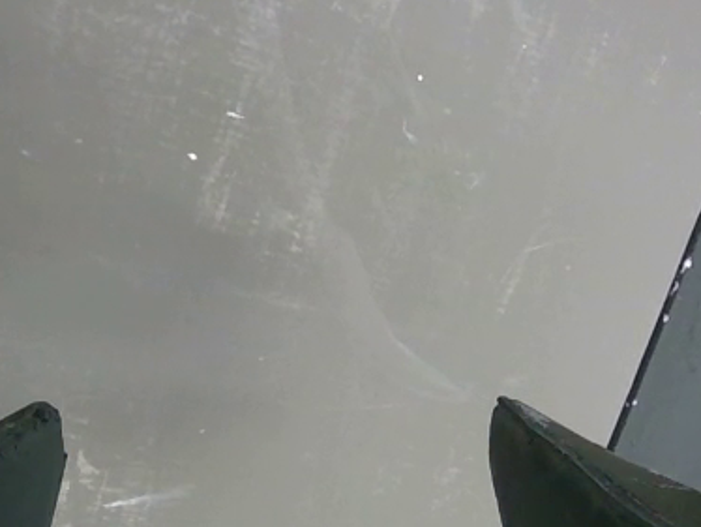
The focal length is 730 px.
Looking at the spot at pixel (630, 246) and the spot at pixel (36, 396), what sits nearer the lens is the spot at pixel (36, 396).
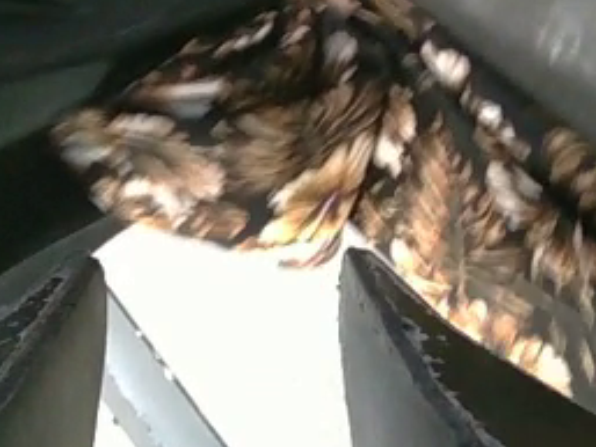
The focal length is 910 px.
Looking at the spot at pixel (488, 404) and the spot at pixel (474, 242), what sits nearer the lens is the spot at pixel (488, 404).
